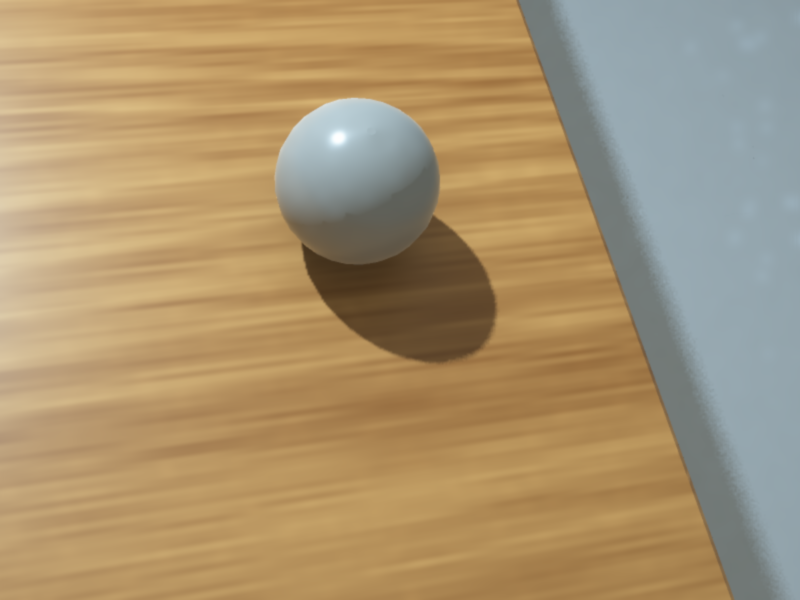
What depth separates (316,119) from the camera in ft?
0.95

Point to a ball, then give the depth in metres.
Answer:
[357,181], 0.281 metres

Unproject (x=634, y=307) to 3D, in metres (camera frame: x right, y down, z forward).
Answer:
(0.226, 0.007, 1.127)

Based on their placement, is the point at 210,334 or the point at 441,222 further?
the point at 441,222

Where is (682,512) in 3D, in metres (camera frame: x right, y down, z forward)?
(0.072, 0.054, 0.297)

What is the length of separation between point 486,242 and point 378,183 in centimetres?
5.5

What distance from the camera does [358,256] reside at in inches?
11.59

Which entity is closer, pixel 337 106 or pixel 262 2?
pixel 337 106

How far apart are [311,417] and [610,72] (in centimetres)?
105.1

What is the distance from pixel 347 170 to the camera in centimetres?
28.1

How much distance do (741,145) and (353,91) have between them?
99.4 cm

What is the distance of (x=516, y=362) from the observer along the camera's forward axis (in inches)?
12.20

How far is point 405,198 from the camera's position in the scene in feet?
0.94

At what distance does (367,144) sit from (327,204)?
0.02 meters

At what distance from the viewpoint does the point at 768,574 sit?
101.5 centimetres

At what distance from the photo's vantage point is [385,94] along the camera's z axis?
34.7cm

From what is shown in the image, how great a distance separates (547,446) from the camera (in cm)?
29.9
